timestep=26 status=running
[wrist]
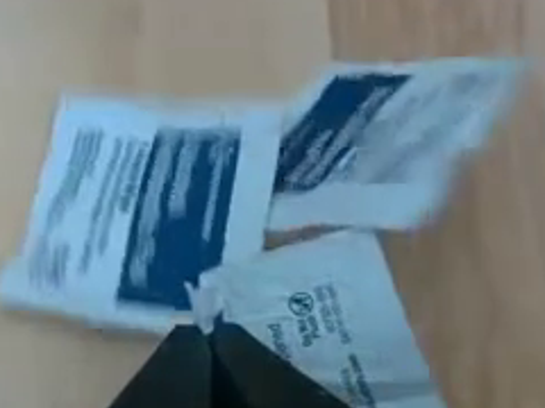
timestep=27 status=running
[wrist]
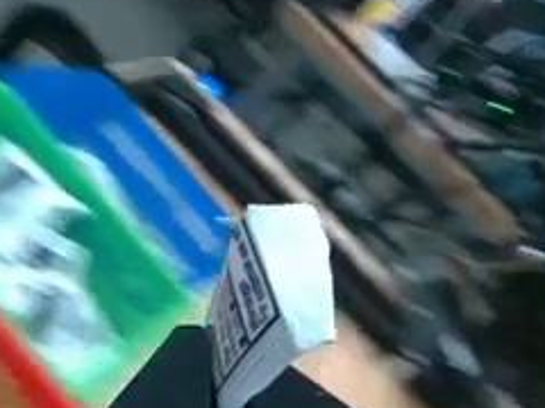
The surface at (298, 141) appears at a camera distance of 335.1 centimetres.
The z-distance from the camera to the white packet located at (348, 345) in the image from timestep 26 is 11.3 centimetres.
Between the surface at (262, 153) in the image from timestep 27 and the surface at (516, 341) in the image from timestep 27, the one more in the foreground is the surface at (516, 341) in the image from timestep 27.
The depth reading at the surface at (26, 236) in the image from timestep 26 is 14.2 centimetres.
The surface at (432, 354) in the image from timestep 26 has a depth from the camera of 14.3 centimetres.
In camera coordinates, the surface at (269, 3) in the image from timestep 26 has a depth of 17.6 centimetres.
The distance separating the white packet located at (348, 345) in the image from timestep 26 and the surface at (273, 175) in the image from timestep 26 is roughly 5.2 centimetres.
